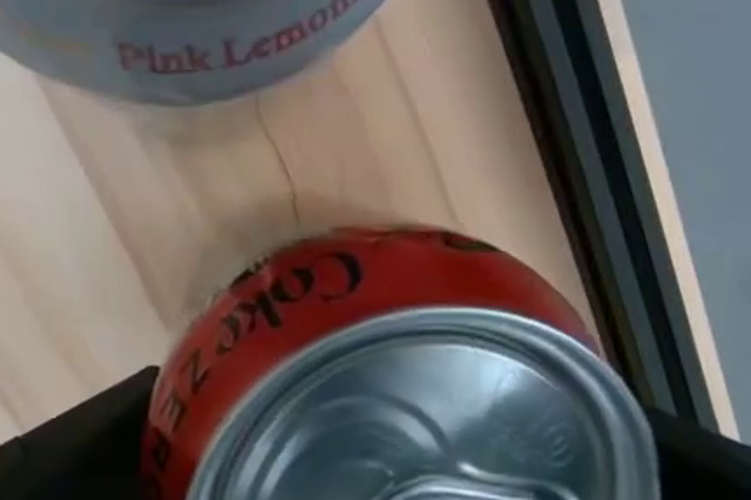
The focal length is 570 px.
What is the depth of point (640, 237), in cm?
17.9
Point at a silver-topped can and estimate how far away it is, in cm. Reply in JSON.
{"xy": [401, 450], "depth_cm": 6.3}
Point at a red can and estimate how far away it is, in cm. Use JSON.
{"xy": [354, 276], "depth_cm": 6.5}
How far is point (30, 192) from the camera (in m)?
0.164
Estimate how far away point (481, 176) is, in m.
0.183
